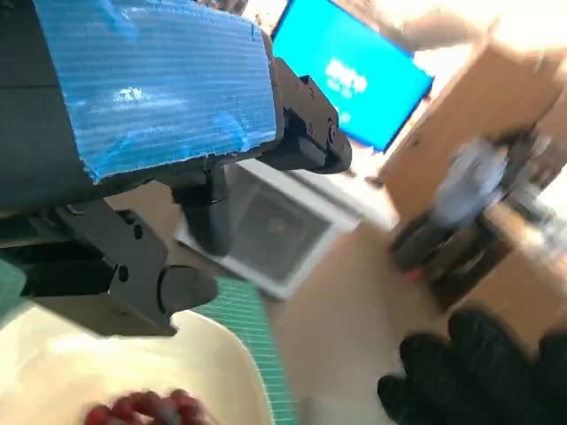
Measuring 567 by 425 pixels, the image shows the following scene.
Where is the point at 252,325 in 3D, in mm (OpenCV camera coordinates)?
(-41, 155, 485)

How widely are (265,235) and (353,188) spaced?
1.835 ft

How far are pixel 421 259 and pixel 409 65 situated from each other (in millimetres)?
2229

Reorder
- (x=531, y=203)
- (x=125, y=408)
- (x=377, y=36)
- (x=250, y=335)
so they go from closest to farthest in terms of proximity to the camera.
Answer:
(x=125, y=408)
(x=250, y=335)
(x=377, y=36)
(x=531, y=203)

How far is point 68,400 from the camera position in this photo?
28.9cm

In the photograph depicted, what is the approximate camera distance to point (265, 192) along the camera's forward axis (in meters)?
1.55

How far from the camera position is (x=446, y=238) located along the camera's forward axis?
2976 millimetres

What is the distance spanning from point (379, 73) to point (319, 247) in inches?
32.63

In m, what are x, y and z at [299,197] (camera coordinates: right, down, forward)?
(0.064, -0.064, 1.266)

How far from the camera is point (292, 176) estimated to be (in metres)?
1.25

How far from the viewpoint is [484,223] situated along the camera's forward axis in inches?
106.56

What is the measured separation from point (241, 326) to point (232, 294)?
0.06m

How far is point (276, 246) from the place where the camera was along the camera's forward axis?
5.664 feet

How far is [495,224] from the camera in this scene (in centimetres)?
255.5

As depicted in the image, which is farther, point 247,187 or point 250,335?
point 247,187

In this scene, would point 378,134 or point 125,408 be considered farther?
point 378,134

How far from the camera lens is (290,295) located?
186.0cm

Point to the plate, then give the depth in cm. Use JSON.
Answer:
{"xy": [213, 355], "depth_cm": 36.6}
